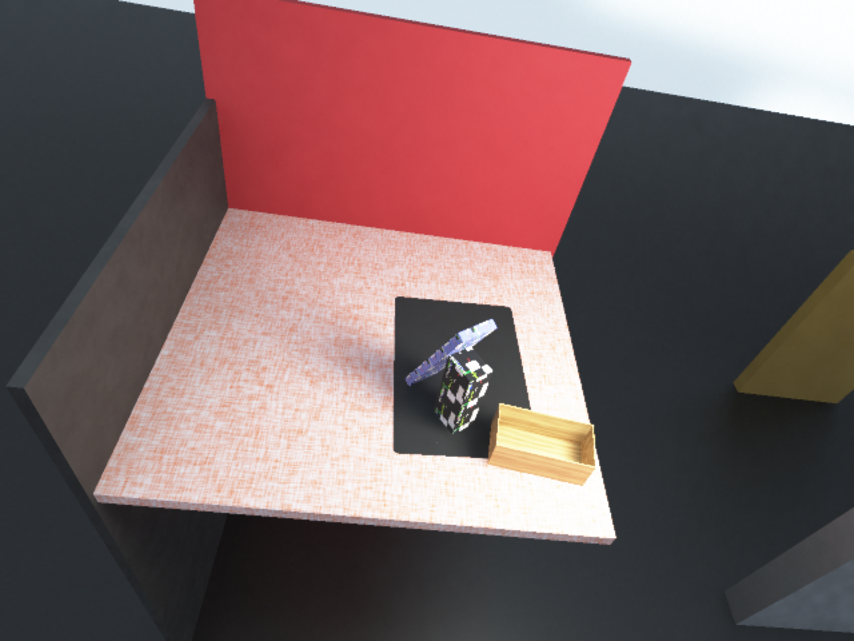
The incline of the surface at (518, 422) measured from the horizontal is 89 degrees.
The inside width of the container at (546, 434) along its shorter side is 3 inches.
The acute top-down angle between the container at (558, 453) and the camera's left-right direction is 9 degrees.
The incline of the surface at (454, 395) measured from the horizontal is 90 degrees.
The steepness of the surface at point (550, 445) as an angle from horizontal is 1 degree.
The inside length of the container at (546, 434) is 7 inches.
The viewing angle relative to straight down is 45 degrees.
